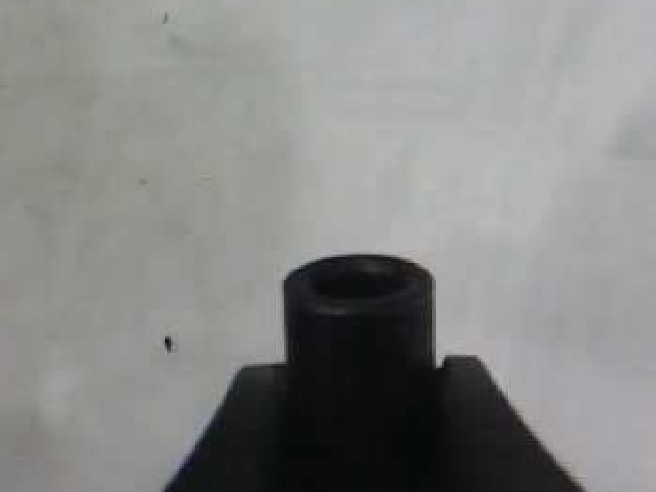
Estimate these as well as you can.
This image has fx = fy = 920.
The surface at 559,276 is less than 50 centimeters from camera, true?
yes
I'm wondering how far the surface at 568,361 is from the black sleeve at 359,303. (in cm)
They're about 14.9 centimeters apart.
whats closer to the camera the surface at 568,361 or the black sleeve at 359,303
the black sleeve at 359,303
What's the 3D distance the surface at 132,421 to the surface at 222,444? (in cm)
Best guess: 16.1 centimeters.
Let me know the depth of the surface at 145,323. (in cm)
The surface at 145,323 sits about 25.3 centimeters away.
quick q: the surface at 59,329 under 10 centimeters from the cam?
no
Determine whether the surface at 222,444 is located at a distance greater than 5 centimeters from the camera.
yes
